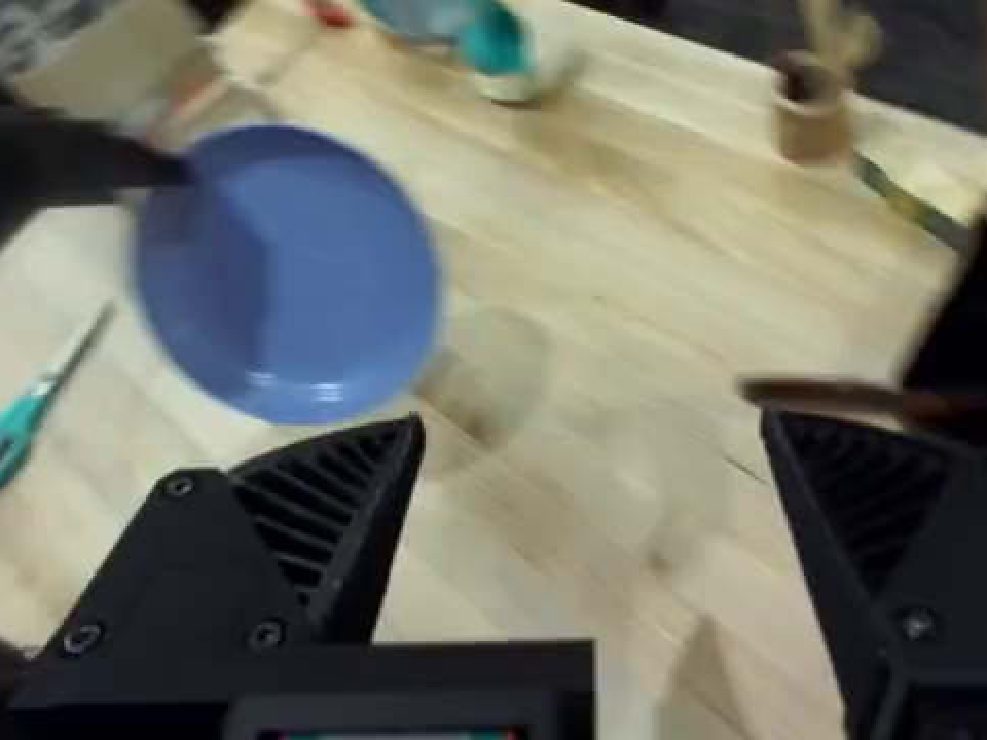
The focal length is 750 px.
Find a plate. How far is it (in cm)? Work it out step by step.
Pixel: (286, 268)
Opposite edges: (193, 382), (384, 172)
Size in the image = sqrt((384 - 193)**2 + (382 - 172)**2) = 284 px
Real size ~ 16.8 cm
Depth = focal length * real size / size in the image = 750 * 16.8 / 284 = 44.4 cm
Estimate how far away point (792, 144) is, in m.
0.59
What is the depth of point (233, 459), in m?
0.62
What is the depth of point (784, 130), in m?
0.58
